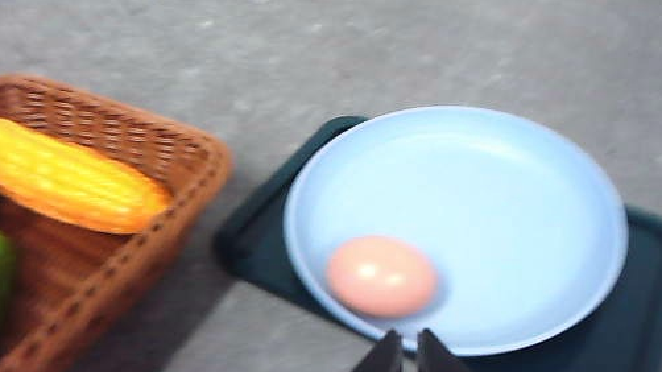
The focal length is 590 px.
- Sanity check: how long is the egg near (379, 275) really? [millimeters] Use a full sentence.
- Tip to tip, the egg near (379, 275) measures about 58 mm.
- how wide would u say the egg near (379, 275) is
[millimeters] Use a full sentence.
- The span of the egg near (379, 275) from edge to edge is 41 mm.
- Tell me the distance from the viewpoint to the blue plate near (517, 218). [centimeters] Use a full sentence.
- Along the camera's viewing axis, the blue plate near (517, 218) is 38.0 cm out.
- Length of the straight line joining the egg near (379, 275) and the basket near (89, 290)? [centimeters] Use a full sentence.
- The direct distance between the egg near (379, 275) and the basket near (89, 290) works out to 13.4 cm.
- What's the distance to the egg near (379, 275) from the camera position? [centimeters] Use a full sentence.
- The egg near (379, 275) sits 30.4 cm from the camera.
